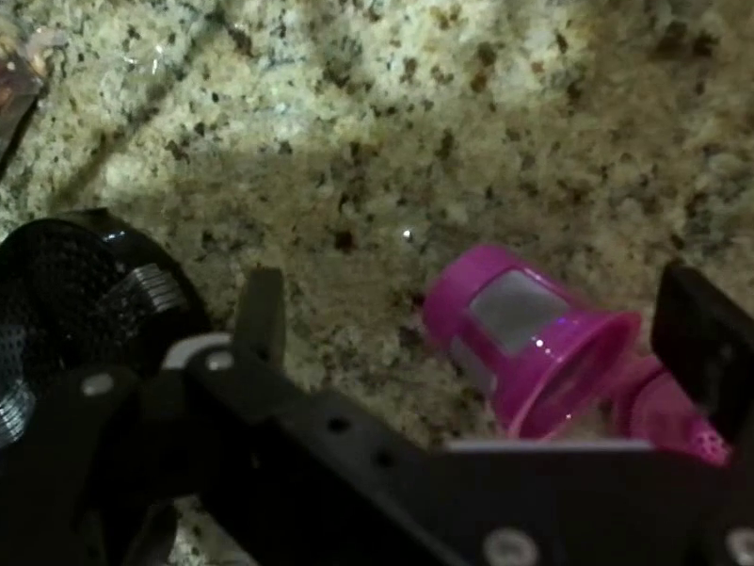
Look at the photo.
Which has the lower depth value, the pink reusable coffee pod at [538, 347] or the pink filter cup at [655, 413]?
The pink reusable coffee pod, by the look of it.

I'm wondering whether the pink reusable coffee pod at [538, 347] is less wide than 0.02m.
nope

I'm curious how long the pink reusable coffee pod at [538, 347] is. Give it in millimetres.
Probably 61mm.

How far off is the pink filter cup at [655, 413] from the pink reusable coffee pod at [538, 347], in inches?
Estimated: 2.2in.

